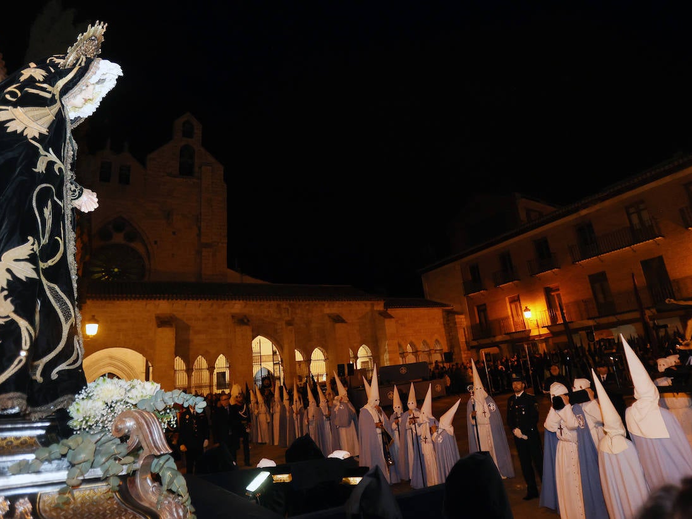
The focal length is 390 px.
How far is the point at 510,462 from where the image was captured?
291 inches

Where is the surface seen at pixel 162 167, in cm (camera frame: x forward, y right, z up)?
(2813, -1244, 626)

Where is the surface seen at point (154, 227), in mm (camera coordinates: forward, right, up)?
(26690, -12276, 2038)

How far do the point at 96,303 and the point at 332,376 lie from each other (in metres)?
12.6

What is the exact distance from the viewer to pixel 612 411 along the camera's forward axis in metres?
4.21

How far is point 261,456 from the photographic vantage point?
12.9m

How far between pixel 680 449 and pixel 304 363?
21.5 m

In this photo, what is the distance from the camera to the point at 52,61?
2.60 metres

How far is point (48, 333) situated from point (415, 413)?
7168 mm

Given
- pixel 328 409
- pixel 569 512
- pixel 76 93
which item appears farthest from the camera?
pixel 328 409

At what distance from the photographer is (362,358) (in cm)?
2543

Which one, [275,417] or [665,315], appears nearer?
[275,417]

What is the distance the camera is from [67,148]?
251cm

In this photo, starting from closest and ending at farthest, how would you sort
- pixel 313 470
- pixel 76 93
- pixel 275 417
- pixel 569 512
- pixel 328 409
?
pixel 76 93
pixel 313 470
pixel 569 512
pixel 328 409
pixel 275 417

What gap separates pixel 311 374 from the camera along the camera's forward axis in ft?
78.9

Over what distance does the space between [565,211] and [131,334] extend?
24.8 m

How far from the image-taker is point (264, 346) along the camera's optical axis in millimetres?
24189

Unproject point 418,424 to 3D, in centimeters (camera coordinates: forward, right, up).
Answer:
(753, 142, -320)

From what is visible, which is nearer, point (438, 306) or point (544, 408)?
point (544, 408)

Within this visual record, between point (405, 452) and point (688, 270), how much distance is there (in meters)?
18.7

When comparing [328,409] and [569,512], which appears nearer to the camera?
[569,512]

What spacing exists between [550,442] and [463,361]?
24117 mm

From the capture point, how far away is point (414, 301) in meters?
29.4
